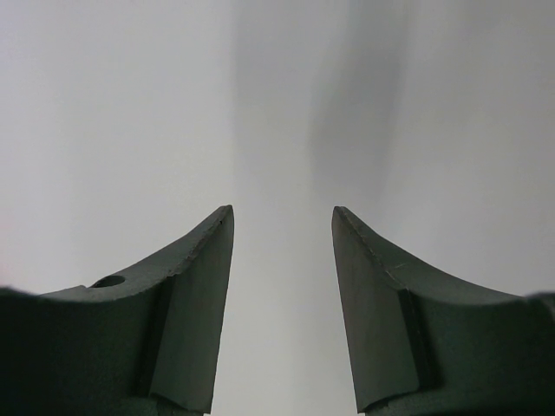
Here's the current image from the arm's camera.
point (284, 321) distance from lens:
0.26 m
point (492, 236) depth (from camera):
0.20 m
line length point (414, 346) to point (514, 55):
0.18 m
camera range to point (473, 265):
0.21 m
